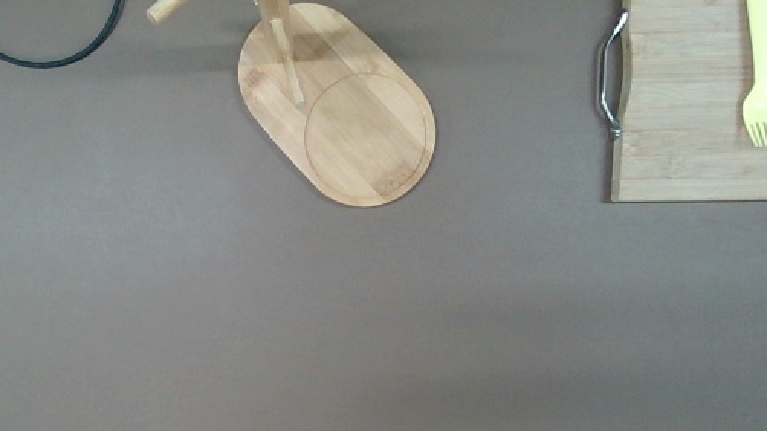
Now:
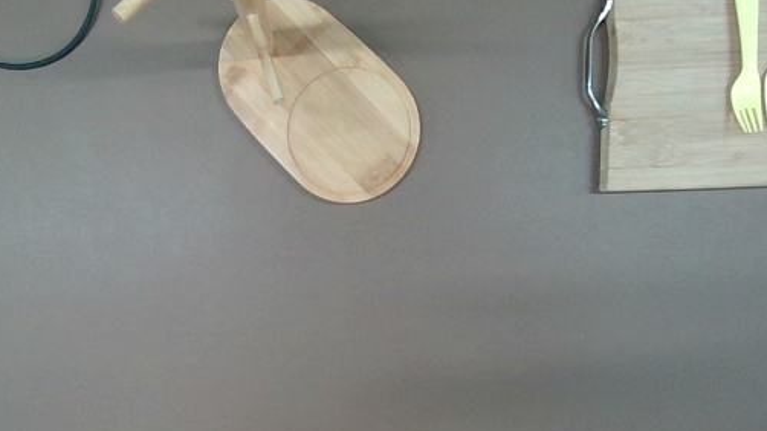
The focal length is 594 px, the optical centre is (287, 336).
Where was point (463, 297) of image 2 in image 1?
[474, 302]
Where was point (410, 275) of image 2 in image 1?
[422, 280]
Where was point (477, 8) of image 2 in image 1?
[494, 18]
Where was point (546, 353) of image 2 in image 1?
[554, 360]
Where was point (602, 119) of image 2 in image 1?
[615, 130]
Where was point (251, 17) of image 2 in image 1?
[275, 22]
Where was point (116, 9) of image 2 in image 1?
[150, 11]
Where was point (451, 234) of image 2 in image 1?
[463, 240]
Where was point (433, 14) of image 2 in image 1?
[451, 23]
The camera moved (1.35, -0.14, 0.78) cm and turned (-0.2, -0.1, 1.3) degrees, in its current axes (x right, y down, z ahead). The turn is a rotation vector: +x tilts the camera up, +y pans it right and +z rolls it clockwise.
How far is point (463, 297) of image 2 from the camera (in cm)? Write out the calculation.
Same point in image 1: (474, 302)
Lens distortion: small
Corrected for the turn = (474, 302) rotated by (0.2, 0.1, -1.3) degrees = (474, 296)
Disparity in x = 474 - 463 = 11 px
Pixels from centre = 474 - 287 = 187 px
Depth = (focal length * move right - pixels from centre * move ahead) / disparity = (594 * 1.35 - 187 * 0.78) / 11 = (801.9 - 145.86) / 11 = 656.04 / 11 = 59.6 cm
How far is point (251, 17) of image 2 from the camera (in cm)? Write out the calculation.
Same point in image 1: (275, 22)
Lens distortion: small
Corrected for the turn = (275, 22) rotated by (0.2, 0.1, -1.3) degrees = (269, 20)
Disparity in x = 269 - 251 = 18 px
Pixels from centre = 269 - 287 = -18 px
Depth = (focal length * move right - pixels from centre * move ahead) / disparity = (594 * 1.35 - (-18) * 0.78) / 18 = (801.9 - (-14.04)) / 18 = 815.94 / 18 = 45.3 cm
